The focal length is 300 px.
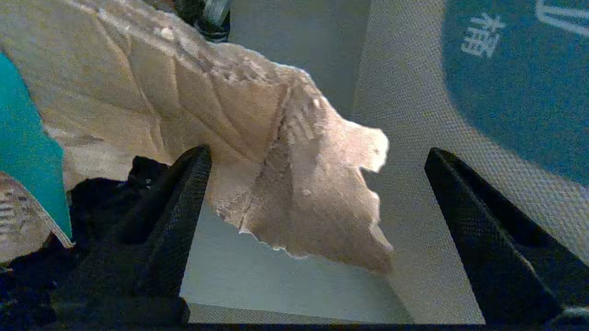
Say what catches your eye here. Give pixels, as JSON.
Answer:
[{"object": "crumpled brown packet", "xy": [258, 151]}]

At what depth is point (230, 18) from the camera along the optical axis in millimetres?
366
